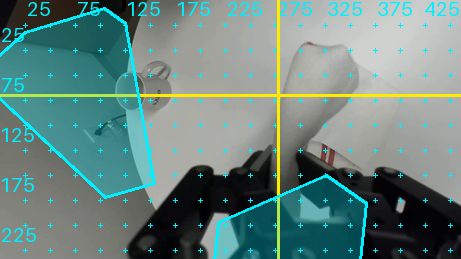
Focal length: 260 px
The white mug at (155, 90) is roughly 12.1 cm across.
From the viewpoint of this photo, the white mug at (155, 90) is 59.3 cm away.
